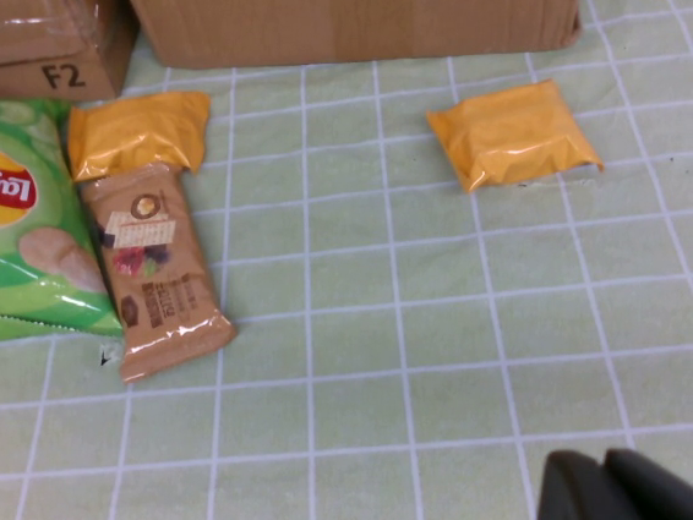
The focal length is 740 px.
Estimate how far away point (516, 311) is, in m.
0.382
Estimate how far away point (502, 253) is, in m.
0.402
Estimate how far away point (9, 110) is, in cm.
44.6
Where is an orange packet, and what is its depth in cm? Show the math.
Pixel: (513, 131)
Edge pixels: (444, 152), (577, 124)
Size in pixels = sqrt((577 - 444)^2 + (152 - 124)^2) = 136 px
True size: about 7.3 cm
Depth = focal length * true size / size in pixels = 740 * 7.3 / 136 = 39.7 cm
